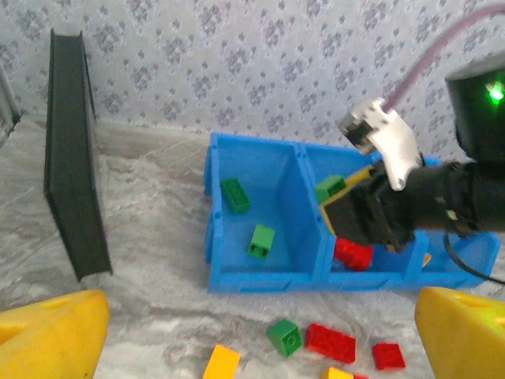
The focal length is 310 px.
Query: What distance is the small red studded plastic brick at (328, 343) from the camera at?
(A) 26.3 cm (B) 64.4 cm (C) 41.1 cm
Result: C
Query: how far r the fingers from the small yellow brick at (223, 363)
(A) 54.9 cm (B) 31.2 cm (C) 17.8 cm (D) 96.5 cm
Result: B
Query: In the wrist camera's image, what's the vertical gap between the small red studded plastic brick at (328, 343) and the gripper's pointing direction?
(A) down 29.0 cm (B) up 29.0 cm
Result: A
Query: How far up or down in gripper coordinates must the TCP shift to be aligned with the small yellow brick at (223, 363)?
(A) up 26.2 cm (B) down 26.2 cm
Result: B
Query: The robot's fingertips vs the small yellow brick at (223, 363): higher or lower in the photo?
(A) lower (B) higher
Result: B
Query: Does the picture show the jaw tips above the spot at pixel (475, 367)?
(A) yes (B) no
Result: A
